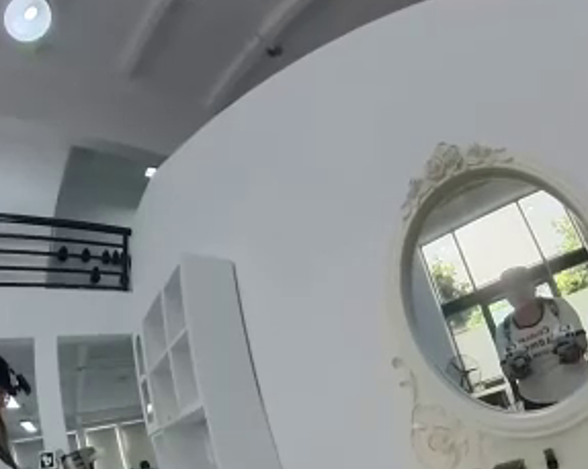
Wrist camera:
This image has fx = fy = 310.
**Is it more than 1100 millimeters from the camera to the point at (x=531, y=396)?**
No.

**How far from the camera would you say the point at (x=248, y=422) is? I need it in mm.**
Approx. 1046 millimeters.

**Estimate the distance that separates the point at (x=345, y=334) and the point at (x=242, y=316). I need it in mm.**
Approx. 608 millimeters.

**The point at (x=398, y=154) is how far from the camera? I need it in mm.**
Approx. 877 millimeters.

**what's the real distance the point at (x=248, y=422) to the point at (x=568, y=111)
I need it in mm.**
Approx. 1376 millimeters.

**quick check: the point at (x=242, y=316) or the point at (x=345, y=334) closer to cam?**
The point at (x=345, y=334).

